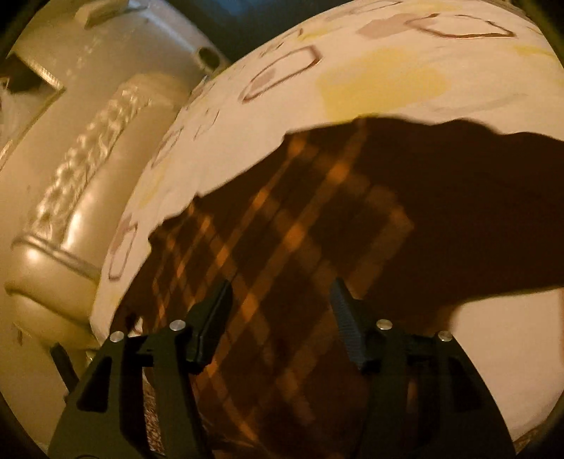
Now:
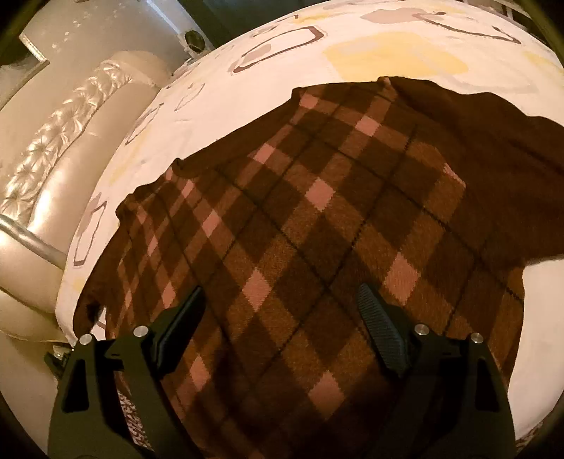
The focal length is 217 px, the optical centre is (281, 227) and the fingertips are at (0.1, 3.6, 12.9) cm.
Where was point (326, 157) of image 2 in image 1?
[306, 201]
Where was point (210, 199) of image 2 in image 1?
[222, 236]
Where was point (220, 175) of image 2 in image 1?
[229, 215]
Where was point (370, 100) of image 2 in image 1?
[345, 144]
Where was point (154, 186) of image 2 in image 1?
[179, 219]
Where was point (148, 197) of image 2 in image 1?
[175, 228]
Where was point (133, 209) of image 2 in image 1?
[163, 237]
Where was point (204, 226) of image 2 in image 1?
[218, 258]
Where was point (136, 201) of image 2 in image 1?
[165, 231]
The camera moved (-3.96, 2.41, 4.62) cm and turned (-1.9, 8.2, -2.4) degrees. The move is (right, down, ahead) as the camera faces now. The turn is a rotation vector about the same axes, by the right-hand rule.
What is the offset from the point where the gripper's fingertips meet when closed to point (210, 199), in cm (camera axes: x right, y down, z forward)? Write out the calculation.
Same point in image 1: (222, 236)
Lens distortion: small
With the camera's turn undone = (222, 236) rotated by (1.9, -8.2, 2.4) degrees = (187, 226)
Disparity in y = 226 - 199 = 27 px
Pixels from centre = 226 - 227 = -1 px
Depth = (focal length * move down - pixels from centre * move ahead) / disparity = (217 * 2.41 - (-1) * 4.62) / 27 = (522.97 - (-4.62)) / 27 = 527.59 / 27 = 19.5 cm
Right of the camera ~ -6.7 cm
Down from the camera ~ -2.6 cm
Offset = (right, down, depth) - fingertips = (-6.7, -2.6, 19.5) - (0.1, 3.6, 12.9) = (-6.8, -6.2, 6.6) cm
Would the fingertips close on that exact spot? no
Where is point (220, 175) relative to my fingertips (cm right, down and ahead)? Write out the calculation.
Same point in image 1: (229, 215)
Lens distortion: too large to triangulate
Depth ~ 20.0 cm
Right of the camera ~ -5.9 cm
Down from the camera ~ -5.0 cm
Offset = (right, down, depth) - fingertips = (-5.9, -5.0, 20.0) - (0.1, 3.6, 12.9) = (-6.0, -8.6, 7.1) cm
Would the fingertips close on that exact spot? no
